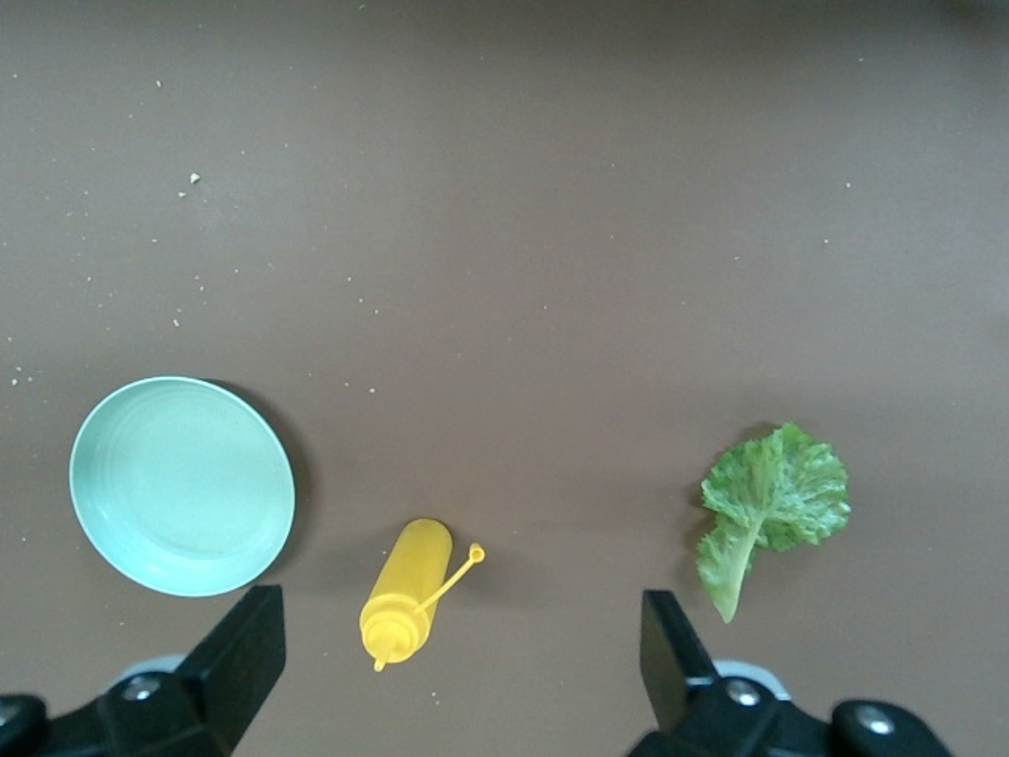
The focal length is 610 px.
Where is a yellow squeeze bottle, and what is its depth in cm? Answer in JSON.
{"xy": [398, 615], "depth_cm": 40.1}
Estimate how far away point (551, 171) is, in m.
0.490
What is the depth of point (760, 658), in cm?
55.4
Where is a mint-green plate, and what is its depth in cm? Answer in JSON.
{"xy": [180, 472], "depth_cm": 54.3}
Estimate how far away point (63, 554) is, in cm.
56.7
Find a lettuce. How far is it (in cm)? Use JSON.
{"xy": [776, 489], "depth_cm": 50.9}
